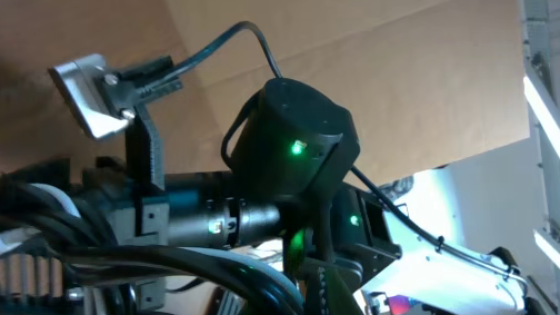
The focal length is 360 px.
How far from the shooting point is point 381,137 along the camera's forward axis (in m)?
0.950

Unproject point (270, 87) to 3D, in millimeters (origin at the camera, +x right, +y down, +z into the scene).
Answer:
(-5, -42, 220)

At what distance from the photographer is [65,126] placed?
1.501ft

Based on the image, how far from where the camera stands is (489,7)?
2.690ft

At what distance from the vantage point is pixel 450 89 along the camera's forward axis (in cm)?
89.9

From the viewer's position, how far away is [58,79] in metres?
0.182

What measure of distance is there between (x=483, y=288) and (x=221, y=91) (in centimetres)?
75.0

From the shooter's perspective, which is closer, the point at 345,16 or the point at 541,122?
the point at 345,16

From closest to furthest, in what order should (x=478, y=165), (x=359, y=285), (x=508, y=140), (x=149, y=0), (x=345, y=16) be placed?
(x=359, y=285) → (x=149, y=0) → (x=345, y=16) → (x=508, y=140) → (x=478, y=165)

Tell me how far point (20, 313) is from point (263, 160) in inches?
5.22

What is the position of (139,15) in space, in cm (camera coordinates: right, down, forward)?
(-27.4, -27.9, 72.5)

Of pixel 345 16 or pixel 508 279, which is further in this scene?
pixel 345 16

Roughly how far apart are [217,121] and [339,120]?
2.494 ft

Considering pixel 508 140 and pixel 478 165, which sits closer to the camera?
pixel 508 140

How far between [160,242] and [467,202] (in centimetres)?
393.9

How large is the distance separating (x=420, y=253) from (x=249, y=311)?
0.867 feet

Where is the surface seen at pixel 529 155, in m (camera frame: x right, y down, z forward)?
(2.455, -0.022, 3.369)

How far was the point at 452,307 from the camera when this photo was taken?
33.0 cm

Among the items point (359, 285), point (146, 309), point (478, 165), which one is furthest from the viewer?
point (478, 165)

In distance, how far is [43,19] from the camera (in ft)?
1.563

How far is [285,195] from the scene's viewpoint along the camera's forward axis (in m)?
0.230

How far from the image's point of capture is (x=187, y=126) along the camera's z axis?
2.567ft

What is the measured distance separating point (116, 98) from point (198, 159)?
1.988ft
